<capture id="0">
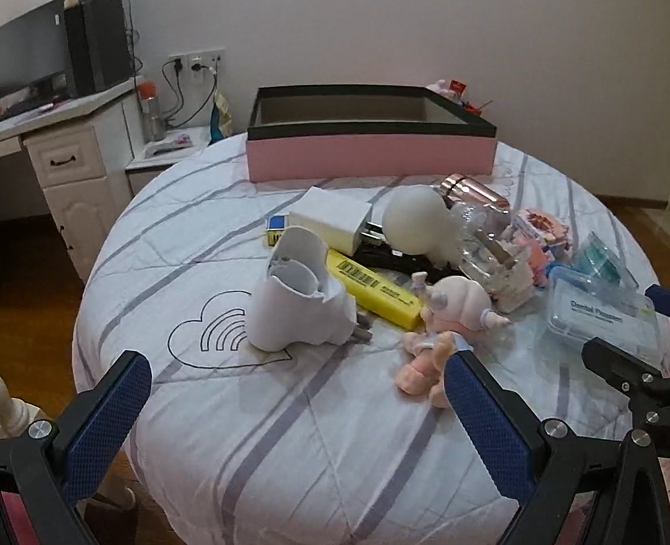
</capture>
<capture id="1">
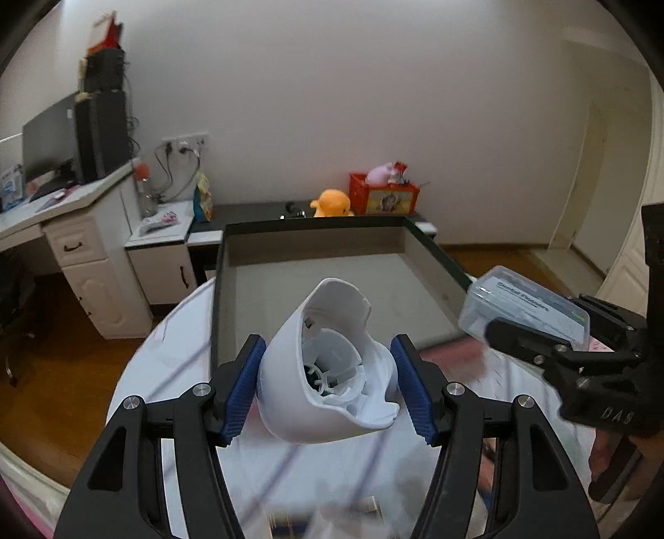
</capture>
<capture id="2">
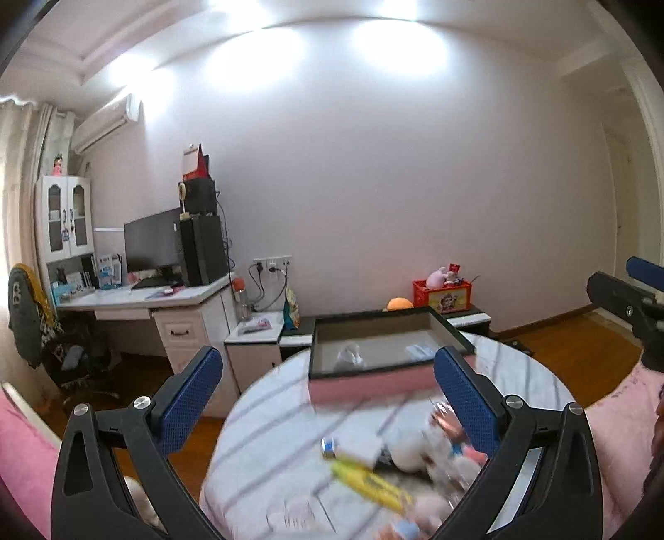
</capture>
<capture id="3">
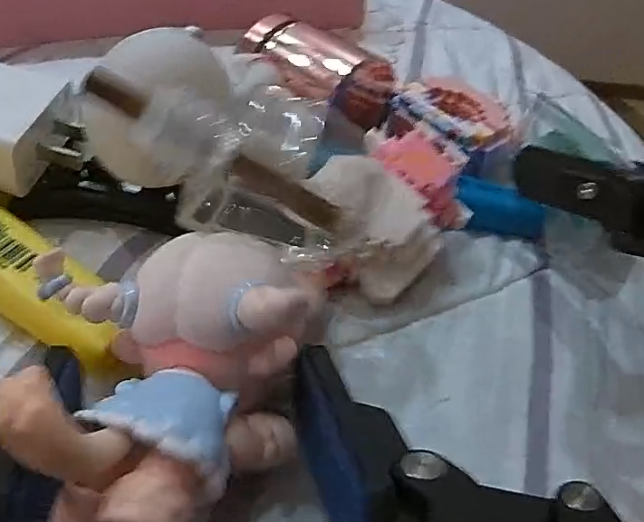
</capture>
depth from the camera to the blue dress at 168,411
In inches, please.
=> 3.5 inches
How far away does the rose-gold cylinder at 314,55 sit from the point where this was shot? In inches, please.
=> 7.9 inches
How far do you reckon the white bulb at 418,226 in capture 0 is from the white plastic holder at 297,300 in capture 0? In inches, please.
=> 4.0 inches
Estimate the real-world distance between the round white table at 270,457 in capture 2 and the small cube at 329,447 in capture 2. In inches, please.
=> 3.0 inches
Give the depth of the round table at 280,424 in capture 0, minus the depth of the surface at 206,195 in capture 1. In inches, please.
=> -34.9 inches
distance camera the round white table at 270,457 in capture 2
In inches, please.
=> 10.2 inches
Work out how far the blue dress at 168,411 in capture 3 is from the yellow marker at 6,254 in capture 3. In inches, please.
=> 3.0 inches
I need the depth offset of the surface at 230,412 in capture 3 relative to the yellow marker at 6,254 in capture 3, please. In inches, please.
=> -1.1 inches
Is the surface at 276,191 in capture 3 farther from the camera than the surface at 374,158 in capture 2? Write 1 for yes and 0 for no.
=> 0
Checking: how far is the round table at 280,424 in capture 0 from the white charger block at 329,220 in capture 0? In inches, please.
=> 5.3 inches
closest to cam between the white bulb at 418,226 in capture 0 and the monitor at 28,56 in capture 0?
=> the white bulb
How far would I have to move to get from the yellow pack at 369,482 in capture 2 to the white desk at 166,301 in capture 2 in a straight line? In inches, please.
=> 45.4 inches
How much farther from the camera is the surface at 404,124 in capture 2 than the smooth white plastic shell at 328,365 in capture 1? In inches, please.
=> 49.2 inches
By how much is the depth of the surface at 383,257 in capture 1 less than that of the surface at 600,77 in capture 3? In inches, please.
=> 79.3 inches
